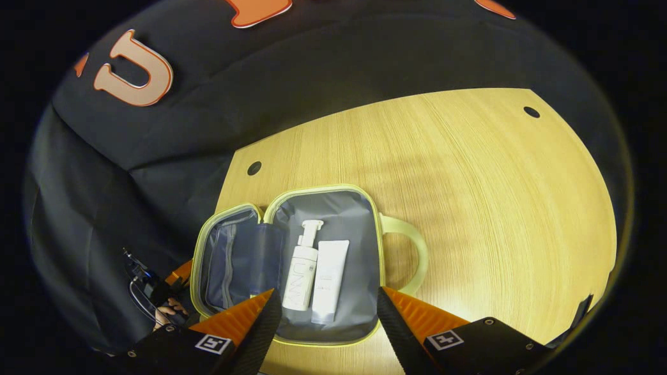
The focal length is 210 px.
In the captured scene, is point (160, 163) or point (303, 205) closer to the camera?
point (303, 205)

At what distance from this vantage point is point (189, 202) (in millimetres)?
690

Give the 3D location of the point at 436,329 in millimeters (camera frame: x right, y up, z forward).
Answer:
(57, -83, 73)

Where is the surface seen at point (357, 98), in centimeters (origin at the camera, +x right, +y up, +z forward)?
(6.7, 27.6, 50.9)

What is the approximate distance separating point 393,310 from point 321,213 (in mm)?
324

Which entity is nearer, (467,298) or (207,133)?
(467,298)

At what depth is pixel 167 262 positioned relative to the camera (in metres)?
0.624

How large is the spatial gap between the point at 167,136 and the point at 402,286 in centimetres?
78.0

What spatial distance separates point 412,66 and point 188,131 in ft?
2.163

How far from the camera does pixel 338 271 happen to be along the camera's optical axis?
310mm

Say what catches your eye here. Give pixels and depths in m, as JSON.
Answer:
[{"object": "wooden table", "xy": [487, 192], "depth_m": 0.329}, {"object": "pale yellow suitcase", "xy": [363, 259], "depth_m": 0.322}, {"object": "white tube", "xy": [328, 280], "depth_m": 0.299}, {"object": "white pump bottle", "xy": [301, 275], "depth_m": 0.311}]

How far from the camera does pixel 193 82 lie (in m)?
0.344

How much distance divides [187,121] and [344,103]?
45.7cm

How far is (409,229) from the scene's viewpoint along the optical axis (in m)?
0.302

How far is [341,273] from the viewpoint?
1.016 feet

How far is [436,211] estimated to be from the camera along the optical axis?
356 millimetres

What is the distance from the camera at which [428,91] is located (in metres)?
0.472
